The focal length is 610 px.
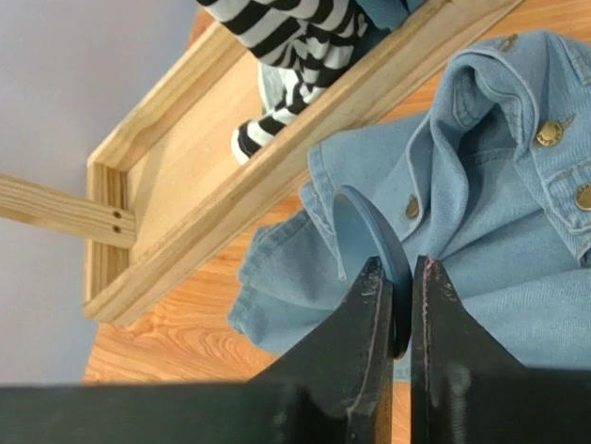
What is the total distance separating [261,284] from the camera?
0.48 metres

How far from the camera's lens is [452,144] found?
0.41m

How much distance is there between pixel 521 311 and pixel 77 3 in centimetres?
71.4

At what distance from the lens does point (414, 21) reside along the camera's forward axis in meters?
0.46

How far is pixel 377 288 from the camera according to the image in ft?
0.40

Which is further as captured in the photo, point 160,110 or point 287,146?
point 160,110

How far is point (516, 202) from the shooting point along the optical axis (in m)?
0.38

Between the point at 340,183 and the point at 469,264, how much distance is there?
0.15 metres

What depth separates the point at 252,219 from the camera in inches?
24.51

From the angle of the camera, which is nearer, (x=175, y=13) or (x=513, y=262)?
(x=513, y=262)

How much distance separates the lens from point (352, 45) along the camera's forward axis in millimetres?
504

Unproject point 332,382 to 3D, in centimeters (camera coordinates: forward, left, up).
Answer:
(7.8, -0.5, -2.0)

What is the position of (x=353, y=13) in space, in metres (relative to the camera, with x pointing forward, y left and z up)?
(0.447, -0.044, 0.155)

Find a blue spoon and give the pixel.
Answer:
(368, 238)

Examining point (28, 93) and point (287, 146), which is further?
point (28, 93)

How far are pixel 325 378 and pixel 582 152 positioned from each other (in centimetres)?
31.6

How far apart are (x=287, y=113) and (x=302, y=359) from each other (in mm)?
471

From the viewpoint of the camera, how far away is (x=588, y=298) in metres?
0.31
